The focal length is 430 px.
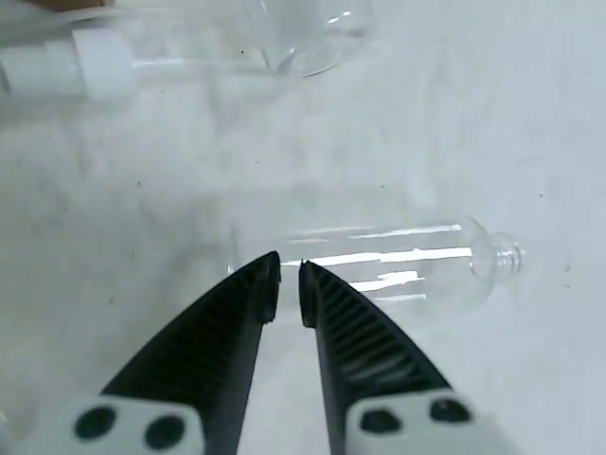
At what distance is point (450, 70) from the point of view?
20.3 cm

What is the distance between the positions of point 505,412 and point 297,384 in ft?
0.336

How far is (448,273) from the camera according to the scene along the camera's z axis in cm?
19.8

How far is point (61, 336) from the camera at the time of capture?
15.7 centimetres

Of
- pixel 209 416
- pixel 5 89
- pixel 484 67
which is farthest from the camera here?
pixel 484 67

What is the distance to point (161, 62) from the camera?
167 mm

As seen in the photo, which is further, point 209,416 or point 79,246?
point 79,246

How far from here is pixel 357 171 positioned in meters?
0.186

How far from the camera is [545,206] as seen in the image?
8.20 inches

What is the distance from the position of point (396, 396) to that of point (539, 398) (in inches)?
6.32

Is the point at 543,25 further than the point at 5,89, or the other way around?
the point at 543,25

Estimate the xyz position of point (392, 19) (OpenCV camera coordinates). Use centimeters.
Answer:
(3.6, -9.5, 19.5)

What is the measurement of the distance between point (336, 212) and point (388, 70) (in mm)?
70

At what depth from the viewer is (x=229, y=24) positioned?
17.6cm

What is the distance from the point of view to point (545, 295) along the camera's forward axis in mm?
206

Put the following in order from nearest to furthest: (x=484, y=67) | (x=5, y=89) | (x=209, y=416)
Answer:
1. (x=209, y=416)
2. (x=5, y=89)
3. (x=484, y=67)

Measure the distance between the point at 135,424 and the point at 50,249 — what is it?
0.110m

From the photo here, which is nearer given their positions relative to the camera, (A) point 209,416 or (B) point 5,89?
(A) point 209,416

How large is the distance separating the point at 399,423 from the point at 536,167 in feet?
0.575

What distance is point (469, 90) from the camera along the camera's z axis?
0.204m

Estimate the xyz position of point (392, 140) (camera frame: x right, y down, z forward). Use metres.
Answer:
(0.036, -0.039, 0.192)

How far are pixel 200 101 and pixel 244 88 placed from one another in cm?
1.9

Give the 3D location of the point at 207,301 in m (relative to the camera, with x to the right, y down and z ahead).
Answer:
(-0.028, 0.020, 0.116)
